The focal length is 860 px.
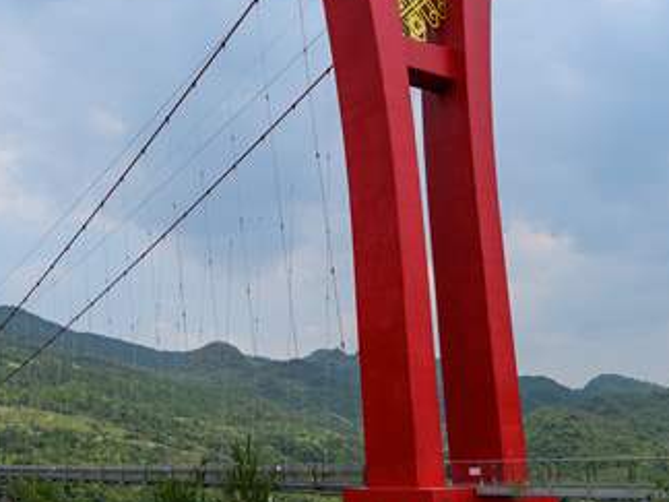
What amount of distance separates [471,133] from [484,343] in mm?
6290

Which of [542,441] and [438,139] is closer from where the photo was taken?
[438,139]

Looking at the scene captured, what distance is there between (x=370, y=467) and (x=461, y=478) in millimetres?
2645

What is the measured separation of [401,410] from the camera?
22353 mm

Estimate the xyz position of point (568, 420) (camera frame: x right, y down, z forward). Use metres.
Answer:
(20.87, 15.09, 79.89)

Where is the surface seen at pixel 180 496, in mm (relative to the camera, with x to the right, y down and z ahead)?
(-3700, 5890, 20686)

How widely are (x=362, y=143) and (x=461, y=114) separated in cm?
390

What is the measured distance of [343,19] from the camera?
81.7ft

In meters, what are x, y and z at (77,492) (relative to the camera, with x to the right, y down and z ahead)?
(-16.96, 15.93, 56.27)

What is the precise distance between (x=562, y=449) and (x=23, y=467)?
126ft

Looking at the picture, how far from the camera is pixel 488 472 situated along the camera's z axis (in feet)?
77.4

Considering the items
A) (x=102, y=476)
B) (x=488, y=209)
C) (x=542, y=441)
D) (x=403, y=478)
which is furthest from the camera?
(x=542, y=441)

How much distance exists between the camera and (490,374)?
82.1ft

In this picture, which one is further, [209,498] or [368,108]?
[209,498]

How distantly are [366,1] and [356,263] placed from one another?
7.38m

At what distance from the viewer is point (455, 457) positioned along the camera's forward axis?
2582 cm

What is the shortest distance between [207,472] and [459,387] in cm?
1417

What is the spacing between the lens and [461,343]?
84.8 feet

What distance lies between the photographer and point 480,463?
928 inches

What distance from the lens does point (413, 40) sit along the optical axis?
2581 centimetres

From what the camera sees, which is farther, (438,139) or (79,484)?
(79,484)

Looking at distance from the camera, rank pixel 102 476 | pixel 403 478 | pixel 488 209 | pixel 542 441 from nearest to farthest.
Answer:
1. pixel 403 478
2. pixel 488 209
3. pixel 102 476
4. pixel 542 441

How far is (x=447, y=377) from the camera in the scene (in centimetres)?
2636
